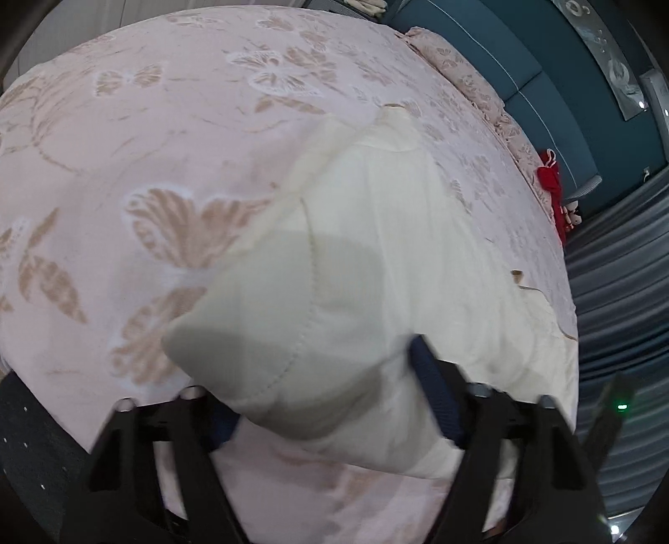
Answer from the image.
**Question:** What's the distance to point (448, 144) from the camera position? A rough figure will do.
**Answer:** 16 inches

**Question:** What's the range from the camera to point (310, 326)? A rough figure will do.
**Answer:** 4 inches

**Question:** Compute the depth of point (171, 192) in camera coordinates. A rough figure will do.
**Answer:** 5 inches

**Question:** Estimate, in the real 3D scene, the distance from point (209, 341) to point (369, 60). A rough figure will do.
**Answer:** 22 inches

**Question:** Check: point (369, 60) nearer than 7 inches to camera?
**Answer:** nope

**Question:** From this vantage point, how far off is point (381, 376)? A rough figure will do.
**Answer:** 4 inches

